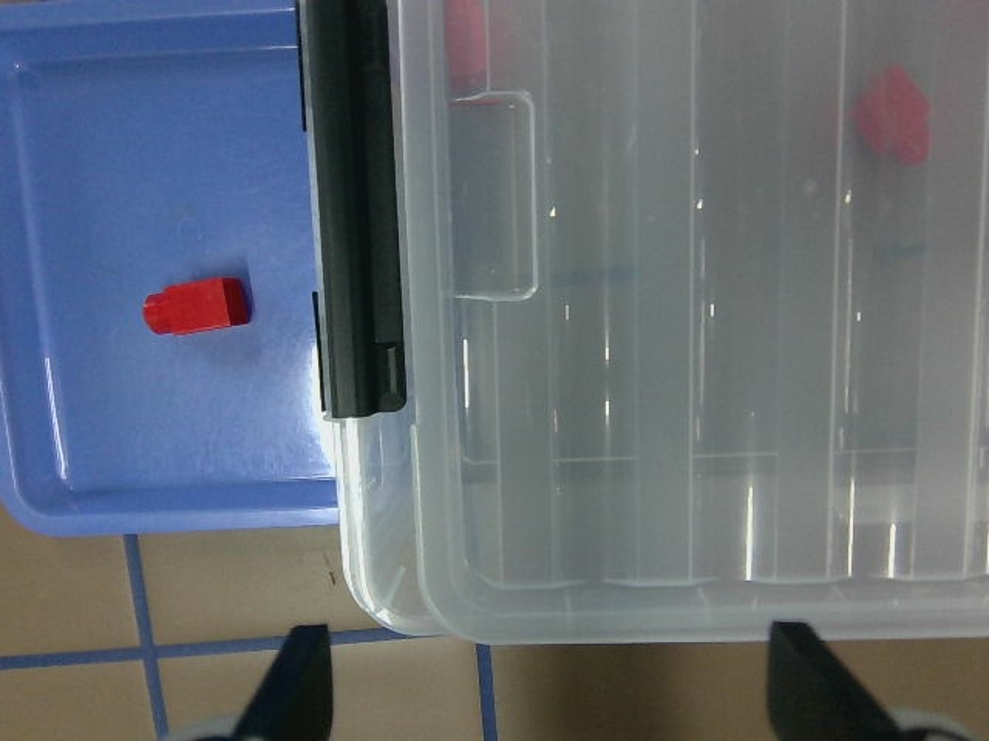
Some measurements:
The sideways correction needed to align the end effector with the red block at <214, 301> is 19 centimeters left.
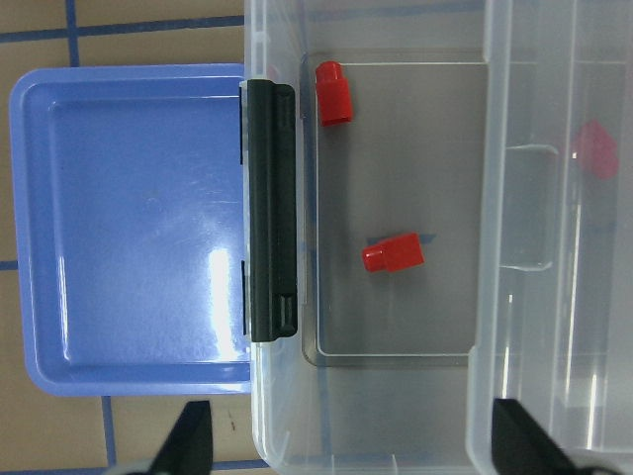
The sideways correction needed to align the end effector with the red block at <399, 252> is 7 centimeters right.
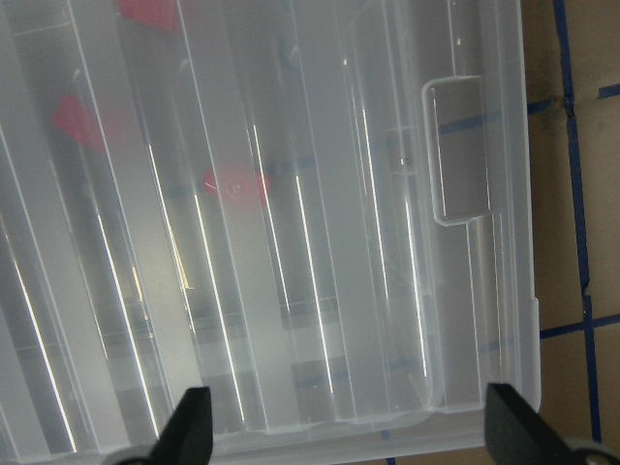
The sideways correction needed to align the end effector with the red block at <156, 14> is 10 centimeters left.
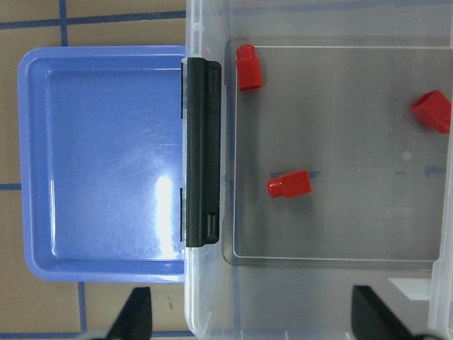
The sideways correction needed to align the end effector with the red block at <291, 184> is 7 centimeters right.
